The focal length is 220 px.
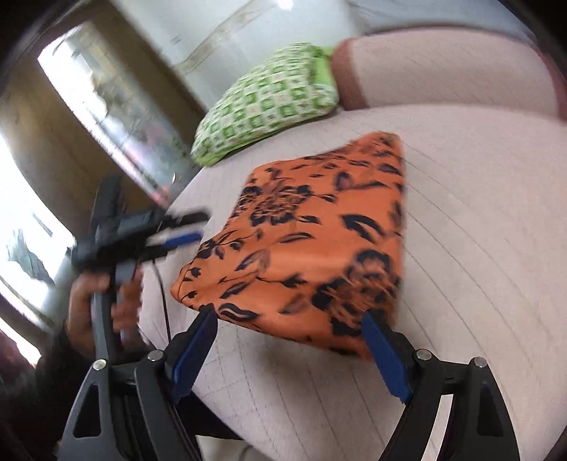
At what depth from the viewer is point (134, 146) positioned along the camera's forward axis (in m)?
0.832

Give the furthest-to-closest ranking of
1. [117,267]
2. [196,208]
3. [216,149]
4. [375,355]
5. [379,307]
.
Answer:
[216,149]
[196,208]
[117,267]
[379,307]
[375,355]

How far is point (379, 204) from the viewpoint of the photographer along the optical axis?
0.583 ft

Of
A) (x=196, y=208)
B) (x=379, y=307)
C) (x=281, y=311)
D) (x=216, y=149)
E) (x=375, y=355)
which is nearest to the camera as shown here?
(x=375, y=355)

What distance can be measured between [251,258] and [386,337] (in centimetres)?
15.5

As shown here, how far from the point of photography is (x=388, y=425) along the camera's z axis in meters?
0.099

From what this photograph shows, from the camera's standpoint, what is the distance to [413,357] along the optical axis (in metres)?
0.066

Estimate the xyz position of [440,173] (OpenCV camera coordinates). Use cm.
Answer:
(19.6, -9.7, 21.5)

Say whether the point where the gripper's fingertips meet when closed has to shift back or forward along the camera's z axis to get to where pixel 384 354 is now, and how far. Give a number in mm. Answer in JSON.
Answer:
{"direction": "back", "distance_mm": 51}

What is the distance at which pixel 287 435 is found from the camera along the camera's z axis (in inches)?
4.78

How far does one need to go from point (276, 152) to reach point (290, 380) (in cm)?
48.9

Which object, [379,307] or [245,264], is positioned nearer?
[379,307]

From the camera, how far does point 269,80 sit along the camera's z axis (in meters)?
0.489

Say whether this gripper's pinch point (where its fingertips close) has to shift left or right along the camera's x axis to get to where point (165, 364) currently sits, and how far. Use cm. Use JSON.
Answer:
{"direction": "left", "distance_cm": 4.6}

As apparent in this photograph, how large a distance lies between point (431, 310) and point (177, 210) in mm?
663

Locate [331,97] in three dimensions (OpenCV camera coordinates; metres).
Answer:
(0.121, -0.401, 0.467)

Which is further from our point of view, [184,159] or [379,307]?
[184,159]

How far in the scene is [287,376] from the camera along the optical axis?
0.520 feet

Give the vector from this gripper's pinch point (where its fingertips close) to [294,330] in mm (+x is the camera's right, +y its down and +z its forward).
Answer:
(5, 18, 14)

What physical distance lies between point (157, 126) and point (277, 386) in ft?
4.163

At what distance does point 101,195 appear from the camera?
18.7cm

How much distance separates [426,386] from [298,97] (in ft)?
1.999

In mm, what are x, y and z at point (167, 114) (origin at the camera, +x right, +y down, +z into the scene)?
(-655, -752, 910)

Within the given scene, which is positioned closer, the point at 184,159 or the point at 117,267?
the point at 117,267

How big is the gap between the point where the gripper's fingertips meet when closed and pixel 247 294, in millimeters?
57

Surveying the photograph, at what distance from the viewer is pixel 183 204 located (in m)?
0.603

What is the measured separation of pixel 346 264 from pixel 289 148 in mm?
408
